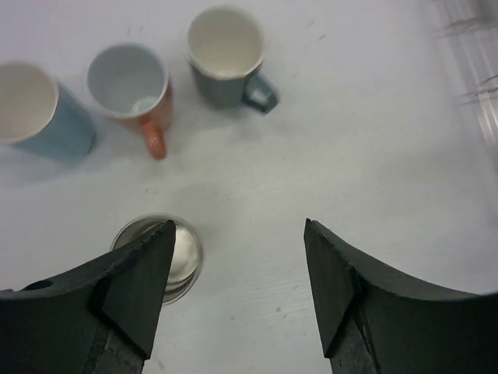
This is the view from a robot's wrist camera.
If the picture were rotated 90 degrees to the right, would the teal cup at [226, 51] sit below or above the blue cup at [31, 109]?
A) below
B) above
A
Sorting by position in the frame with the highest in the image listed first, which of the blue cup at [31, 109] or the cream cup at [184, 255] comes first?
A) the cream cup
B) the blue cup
B
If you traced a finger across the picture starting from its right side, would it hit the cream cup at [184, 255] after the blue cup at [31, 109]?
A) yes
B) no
B
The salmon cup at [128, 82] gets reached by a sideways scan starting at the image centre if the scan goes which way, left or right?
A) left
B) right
A
